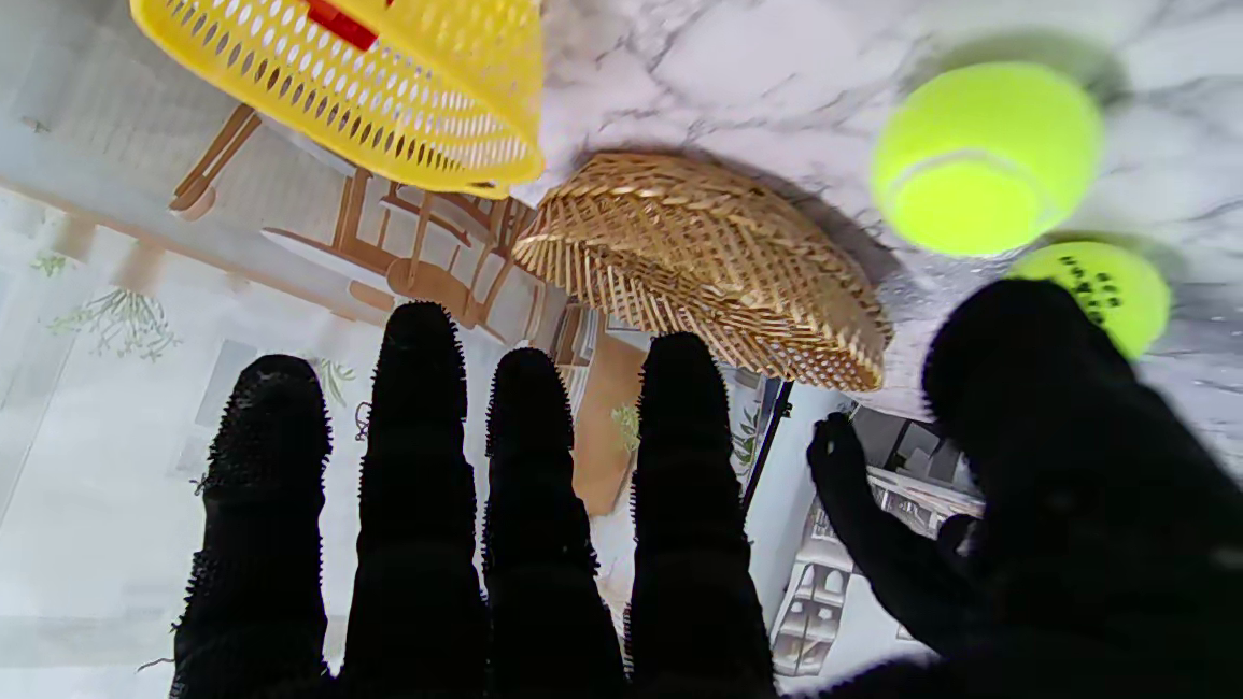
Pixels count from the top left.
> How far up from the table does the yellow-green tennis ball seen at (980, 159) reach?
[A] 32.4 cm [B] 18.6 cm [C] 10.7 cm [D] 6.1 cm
D
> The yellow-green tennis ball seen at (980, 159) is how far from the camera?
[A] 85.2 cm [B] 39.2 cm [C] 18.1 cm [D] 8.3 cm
C
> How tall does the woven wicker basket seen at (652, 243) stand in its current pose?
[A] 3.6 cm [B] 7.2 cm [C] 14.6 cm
B
